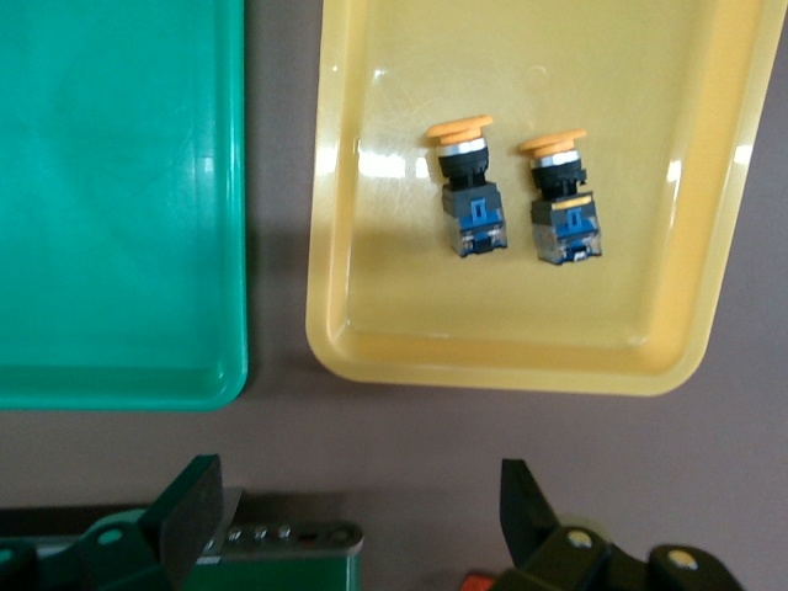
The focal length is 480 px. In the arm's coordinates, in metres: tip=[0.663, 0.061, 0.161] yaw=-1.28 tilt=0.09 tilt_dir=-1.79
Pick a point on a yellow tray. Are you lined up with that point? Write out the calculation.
Yellow tray: pixel (663, 80)
Where the gripper would land: (359, 357)
Error right in the image ~ 0.201 m
Error up in the image ~ 0.172 m
Image right, in the arm's axes = (cos(yaw), sin(yaw)) = (cos(-1.28), sin(-1.28)) = (0.287, -0.958)
Image up, in the arm's axes = (-sin(yaw), cos(yaw)) = (0.958, 0.287)
Move = error right * image right + error up * image up = 0.201 * (0.287, -0.958) + 0.172 * (0.958, 0.287) = (0.222, -0.143) m
New position = tip + move = (0.663, 0.061) + (0.222, -0.143) = (0.885, -0.082) m
Length of the move = sqrt(0.222**2 + (-0.143)**2) = 0.264 m
Lined up (within 0.02 m)? 0.264 >= 0.02, so no
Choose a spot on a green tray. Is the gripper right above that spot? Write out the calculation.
Green tray: pixel (124, 283)
Where the gripper would land: (359, 357)
Error right in the image ~ -0.149 m
Error up in the image ~ 0.048 m
Image right, in the arm's axes = (cos(yaw), sin(yaw)) = (cos(-1.28), sin(-1.28)) = (0.287, -0.958)
Image up, in the arm's axes = (-sin(yaw), cos(yaw)) = (0.958, 0.287)
Move = error right * image right + error up * image up = -0.149 * (0.287, -0.958) + 0.048 * (0.958, 0.287) = (0.003, 0.157) m
New position = tip + move = (0.663, 0.061) + (0.003, 0.157) = (0.666, 0.218) m
Length of the move = sqrt(0.003**2 + 0.157**2) = 0.157 m
Lined up (within 0.02 m)? 0.157 >= 0.02, so no
